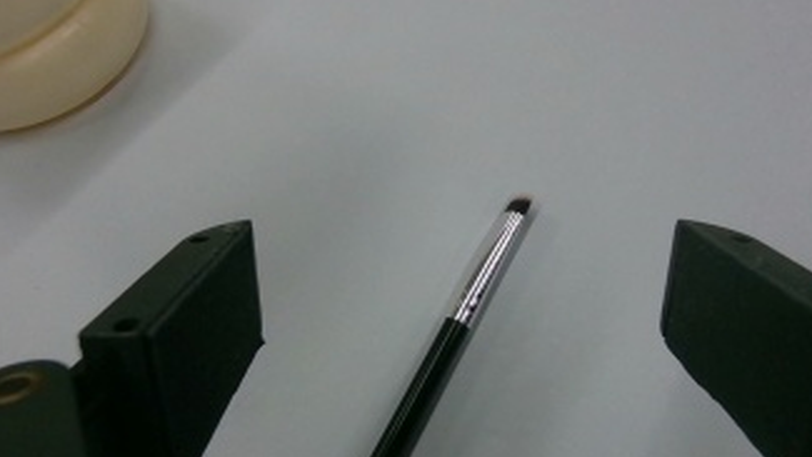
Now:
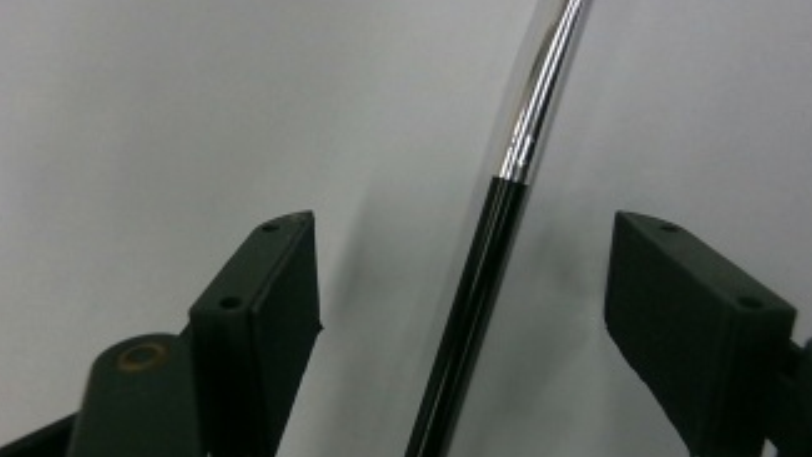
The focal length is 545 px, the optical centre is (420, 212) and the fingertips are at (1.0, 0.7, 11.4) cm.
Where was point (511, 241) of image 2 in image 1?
[458, 355]
